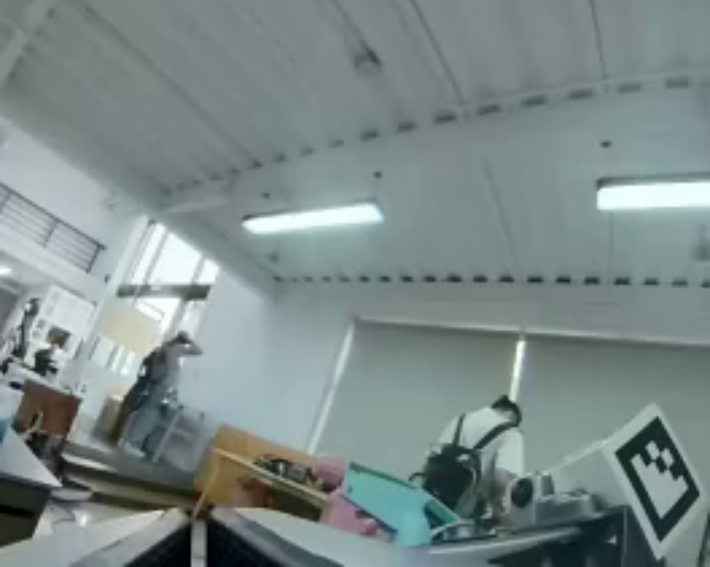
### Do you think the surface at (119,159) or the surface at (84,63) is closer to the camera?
the surface at (84,63)

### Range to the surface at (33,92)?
2.43 meters

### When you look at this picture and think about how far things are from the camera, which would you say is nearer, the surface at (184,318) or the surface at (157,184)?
the surface at (157,184)

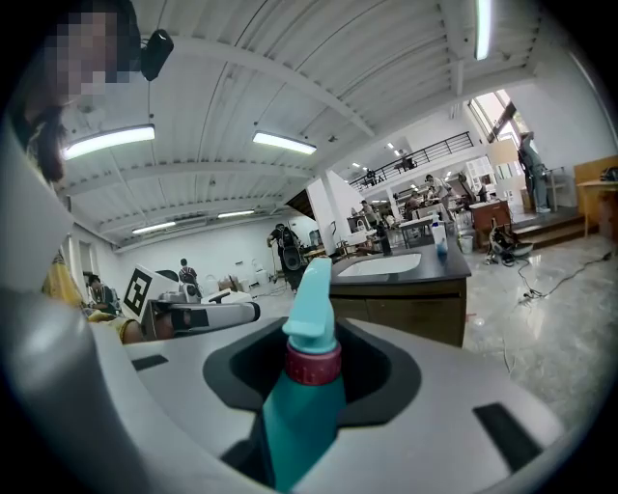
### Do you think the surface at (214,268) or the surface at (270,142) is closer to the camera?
the surface at (270,142)

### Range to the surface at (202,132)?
1.43 meters

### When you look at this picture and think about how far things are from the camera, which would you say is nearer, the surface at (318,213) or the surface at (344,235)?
the surface at (344,235)

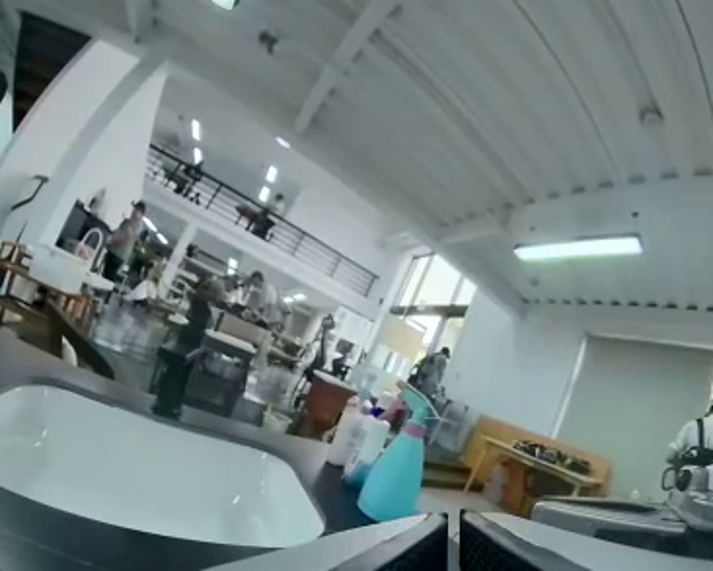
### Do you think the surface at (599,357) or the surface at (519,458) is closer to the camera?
the surface at (519,458)

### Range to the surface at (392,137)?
2.67 meters

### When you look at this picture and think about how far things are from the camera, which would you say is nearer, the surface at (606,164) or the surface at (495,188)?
the surface at (606,164)

